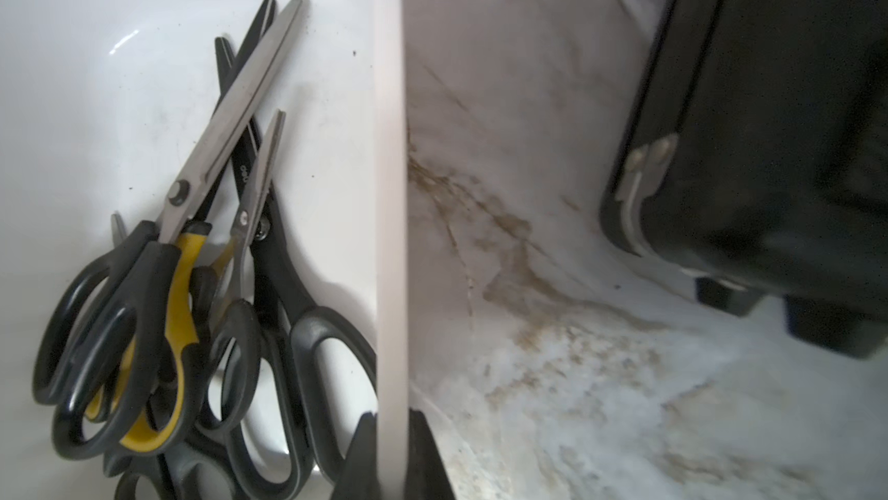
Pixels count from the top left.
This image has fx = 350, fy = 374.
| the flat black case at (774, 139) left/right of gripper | right |
